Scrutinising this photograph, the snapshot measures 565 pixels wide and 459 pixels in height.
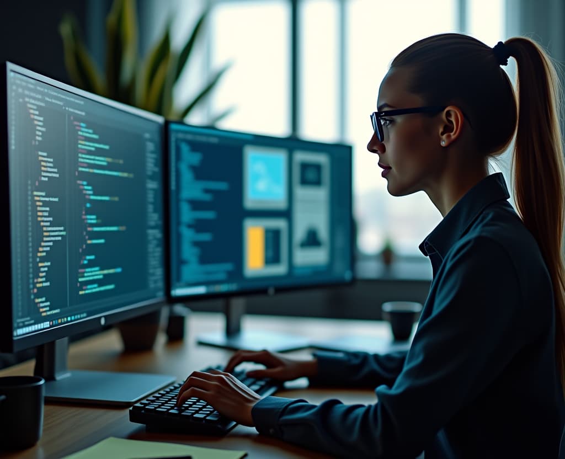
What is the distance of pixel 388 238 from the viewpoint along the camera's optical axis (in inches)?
112

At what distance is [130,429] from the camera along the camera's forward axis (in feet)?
2.73

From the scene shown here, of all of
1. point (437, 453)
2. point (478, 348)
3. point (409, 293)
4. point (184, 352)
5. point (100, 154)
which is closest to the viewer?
point (478, 348)

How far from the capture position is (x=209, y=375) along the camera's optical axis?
2.91ft

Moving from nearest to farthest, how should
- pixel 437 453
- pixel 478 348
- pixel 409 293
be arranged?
pixel 478 348
pixel 437 453
pixel 409 293

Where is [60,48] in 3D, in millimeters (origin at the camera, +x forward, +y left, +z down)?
(2684, 1031, -843)

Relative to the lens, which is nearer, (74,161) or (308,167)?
(74,161)

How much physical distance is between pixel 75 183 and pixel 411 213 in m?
2.26

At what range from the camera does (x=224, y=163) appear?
1.38 m

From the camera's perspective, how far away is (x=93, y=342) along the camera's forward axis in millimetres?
1500

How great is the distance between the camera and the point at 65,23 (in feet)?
8.13

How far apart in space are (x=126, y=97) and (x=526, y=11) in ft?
6.19

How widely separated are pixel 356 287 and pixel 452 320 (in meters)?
2.09

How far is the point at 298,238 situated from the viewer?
1.55 m

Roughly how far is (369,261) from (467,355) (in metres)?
2.37

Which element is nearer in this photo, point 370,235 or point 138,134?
point 138,134

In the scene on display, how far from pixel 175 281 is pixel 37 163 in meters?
0.51

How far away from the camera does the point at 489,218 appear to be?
78cm

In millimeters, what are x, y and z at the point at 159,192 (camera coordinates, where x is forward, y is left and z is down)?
(1246, 266, -79)

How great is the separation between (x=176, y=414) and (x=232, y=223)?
657 mm

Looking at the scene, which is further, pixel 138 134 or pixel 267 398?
pixel 138 134

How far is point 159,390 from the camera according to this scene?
1.04 metres

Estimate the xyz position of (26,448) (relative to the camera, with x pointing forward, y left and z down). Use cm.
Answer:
(76, 34, 29)
